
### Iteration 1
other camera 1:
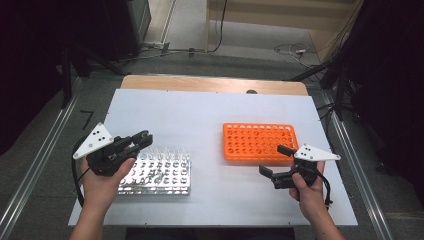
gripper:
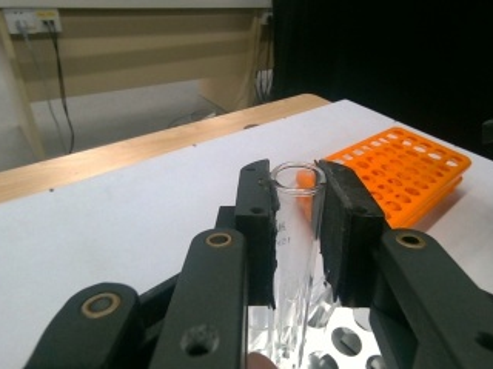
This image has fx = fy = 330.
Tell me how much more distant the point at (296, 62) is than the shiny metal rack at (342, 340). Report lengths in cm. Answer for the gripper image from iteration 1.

about 133.7 centimetres


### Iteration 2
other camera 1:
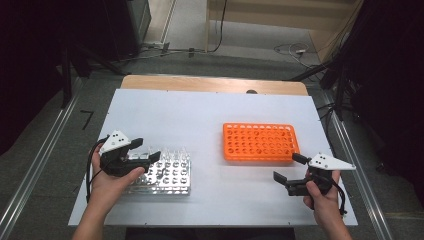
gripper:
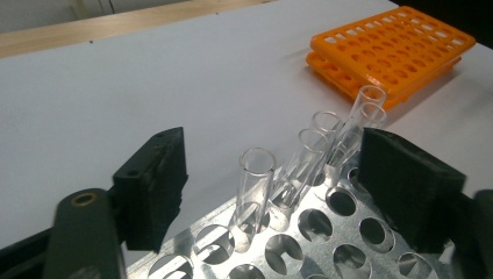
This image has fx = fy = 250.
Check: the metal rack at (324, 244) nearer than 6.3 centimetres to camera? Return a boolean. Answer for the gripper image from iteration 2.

false

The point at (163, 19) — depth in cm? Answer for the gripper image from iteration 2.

about 42.5 centimetres

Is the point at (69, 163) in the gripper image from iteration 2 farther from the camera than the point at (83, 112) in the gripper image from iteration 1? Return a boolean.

false

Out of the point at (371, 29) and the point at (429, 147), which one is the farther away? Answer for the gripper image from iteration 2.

the point at (371, 29)

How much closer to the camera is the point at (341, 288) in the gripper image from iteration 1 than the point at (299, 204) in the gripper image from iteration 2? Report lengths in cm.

5.2 centimetres

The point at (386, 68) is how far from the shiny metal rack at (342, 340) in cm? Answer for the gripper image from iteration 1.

about 132.0 centimetres

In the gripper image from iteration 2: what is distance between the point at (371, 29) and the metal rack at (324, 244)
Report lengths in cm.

about 32.9 centimetres

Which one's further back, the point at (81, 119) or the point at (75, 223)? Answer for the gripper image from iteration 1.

the point at (81, 119)

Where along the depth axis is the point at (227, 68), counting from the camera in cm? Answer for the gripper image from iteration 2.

about 32.9 centimetres

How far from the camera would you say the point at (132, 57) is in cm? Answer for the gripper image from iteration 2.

about 32.0 centimetres

